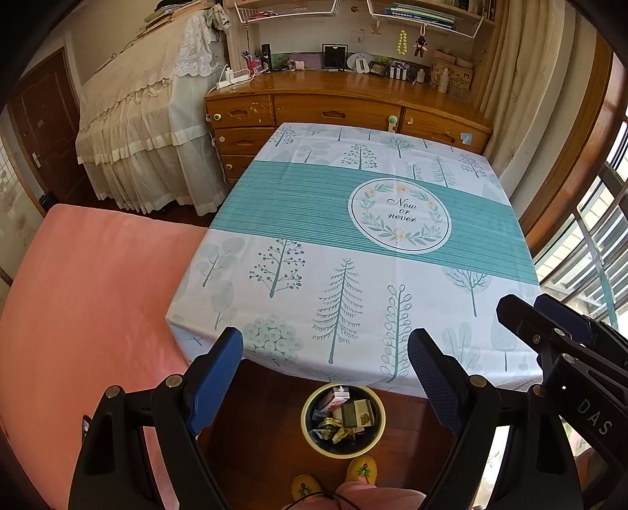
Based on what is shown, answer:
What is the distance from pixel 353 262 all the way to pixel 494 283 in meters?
0.258

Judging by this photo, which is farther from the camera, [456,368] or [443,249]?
[443,249]

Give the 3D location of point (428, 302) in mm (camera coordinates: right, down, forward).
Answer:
(156, 49, 335)

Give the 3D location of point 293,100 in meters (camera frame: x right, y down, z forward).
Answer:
(-0.119, -0.647, 0.751)

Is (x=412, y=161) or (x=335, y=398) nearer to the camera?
(x=412, y=161)

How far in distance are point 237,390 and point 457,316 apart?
0.872 metres

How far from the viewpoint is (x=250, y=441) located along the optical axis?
737 mm

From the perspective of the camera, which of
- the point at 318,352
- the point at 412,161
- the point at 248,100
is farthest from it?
the point at 248,100

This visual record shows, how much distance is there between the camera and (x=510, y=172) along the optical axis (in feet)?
1.923

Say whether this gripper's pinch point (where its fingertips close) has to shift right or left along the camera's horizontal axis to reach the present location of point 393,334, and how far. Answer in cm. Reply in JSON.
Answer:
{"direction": "right", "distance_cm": 9.4}

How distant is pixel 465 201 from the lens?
0.463m

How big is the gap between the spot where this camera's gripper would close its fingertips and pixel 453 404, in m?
0.080

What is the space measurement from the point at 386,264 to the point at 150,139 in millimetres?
1326

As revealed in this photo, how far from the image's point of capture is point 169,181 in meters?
1.180

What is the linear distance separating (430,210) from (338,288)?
256 mm

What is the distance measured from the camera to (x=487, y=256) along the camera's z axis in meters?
0.380

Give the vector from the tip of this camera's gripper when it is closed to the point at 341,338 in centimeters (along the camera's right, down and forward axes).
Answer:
(2.3, 5.6, 17.9)

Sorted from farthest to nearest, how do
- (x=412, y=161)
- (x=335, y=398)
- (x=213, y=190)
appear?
(x=213, y=190)
(x=335, y=398)
(x=412, y=161)

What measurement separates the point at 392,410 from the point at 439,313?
70.4 centimetres

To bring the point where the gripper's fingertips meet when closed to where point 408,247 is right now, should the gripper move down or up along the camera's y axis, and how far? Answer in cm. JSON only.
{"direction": "up", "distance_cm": 7.1}

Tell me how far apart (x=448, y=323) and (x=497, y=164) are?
68.4cm

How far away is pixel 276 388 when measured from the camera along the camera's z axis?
2.833ft

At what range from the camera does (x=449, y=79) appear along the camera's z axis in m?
0.746

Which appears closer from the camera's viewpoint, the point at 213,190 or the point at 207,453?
the point at 207,453

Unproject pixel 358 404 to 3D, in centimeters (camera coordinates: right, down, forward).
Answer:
(10.7, 42.2, 66.5)

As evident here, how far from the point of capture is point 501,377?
265 millimetres

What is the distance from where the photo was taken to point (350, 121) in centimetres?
77.8
